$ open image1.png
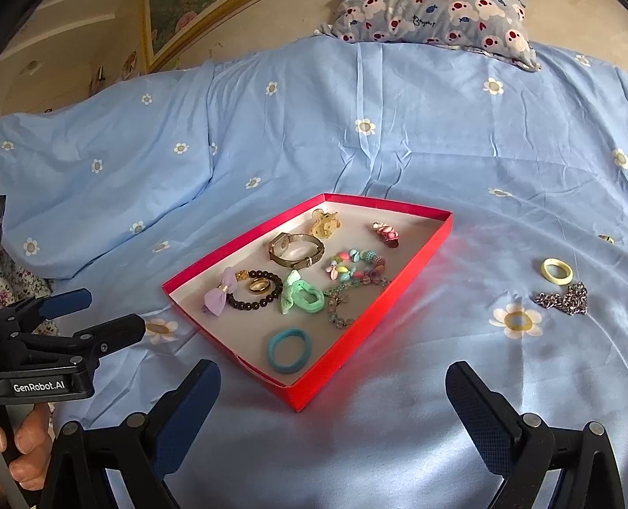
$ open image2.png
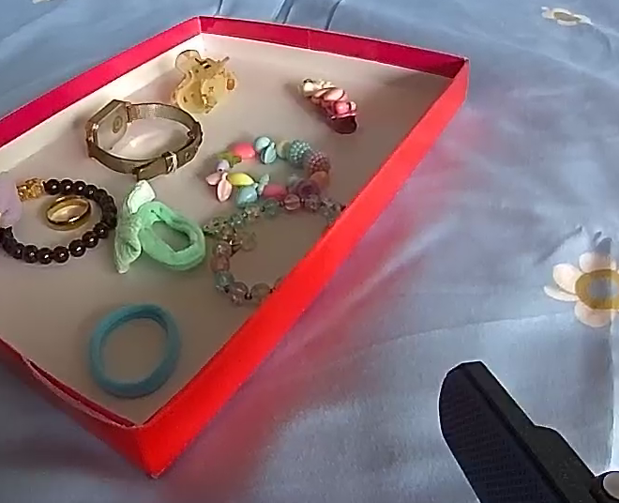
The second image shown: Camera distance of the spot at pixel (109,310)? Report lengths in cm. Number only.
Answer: 21.8
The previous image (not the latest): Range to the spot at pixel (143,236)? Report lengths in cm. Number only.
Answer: 61.1
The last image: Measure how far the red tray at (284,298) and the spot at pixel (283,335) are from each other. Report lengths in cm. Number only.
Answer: 1.5
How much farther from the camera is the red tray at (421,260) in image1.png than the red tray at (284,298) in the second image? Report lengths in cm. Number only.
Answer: 5.4
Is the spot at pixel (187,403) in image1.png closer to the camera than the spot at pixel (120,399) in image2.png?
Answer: yes
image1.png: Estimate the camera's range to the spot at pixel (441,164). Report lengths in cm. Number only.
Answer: 49.6
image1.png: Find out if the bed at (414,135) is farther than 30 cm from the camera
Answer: yes
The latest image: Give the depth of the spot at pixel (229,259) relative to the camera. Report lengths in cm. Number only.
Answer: 23.7
